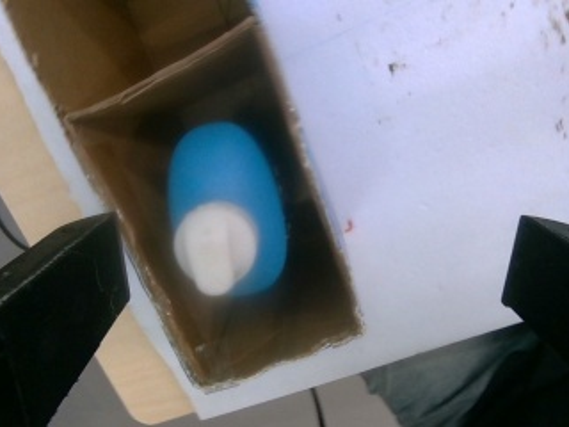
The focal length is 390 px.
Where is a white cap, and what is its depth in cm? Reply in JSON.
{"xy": [226, 214], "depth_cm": 15.0}
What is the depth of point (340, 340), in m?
0.190
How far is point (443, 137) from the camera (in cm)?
32.1
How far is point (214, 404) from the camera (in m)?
0.404
